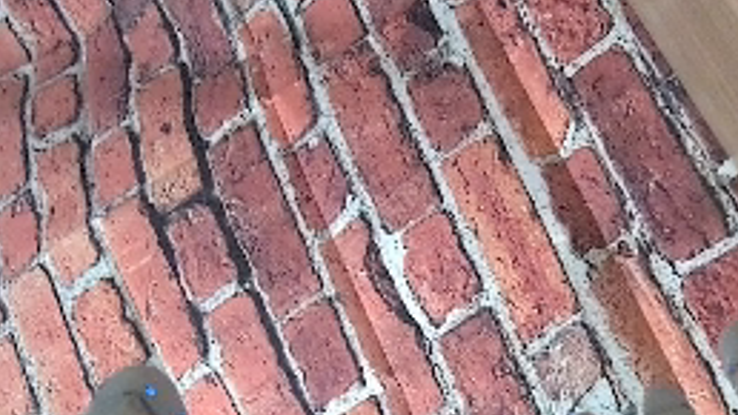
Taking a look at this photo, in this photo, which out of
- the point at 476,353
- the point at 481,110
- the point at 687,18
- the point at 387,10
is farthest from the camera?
the point at 387,10

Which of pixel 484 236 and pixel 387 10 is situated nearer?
pixel 484 236

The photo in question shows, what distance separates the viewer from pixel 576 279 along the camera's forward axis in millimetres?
504

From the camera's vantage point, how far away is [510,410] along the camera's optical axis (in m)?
0.50

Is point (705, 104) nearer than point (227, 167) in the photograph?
Yes

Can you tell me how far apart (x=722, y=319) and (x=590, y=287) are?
0.346ft

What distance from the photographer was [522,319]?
0.52 metres

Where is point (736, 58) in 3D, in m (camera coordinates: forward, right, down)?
(0.373, 0.225, -0.085)

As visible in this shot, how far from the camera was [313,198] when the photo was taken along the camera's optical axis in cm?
64.6

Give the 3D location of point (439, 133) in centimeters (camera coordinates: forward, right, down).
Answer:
(60.5, 6.9, -6.1)

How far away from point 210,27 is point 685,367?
620 millimetres

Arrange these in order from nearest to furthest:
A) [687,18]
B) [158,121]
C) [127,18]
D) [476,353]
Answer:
[687,18]
[476,353]
[158,121]
[127,18]

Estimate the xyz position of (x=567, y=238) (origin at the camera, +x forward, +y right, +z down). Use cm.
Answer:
(51.9, 16.8, 2.4)

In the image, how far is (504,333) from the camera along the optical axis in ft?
1.71

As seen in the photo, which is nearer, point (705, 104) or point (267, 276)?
point (705, 104)

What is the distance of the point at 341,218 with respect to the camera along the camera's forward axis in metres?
0.63

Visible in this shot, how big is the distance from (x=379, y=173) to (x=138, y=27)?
406 mm

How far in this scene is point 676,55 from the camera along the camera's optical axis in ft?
1.60

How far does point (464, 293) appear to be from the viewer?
21.71 inches

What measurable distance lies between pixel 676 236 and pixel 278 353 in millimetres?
377

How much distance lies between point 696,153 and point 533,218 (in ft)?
0.47

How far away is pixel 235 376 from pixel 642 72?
45.6cm

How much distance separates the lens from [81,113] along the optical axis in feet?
2.77
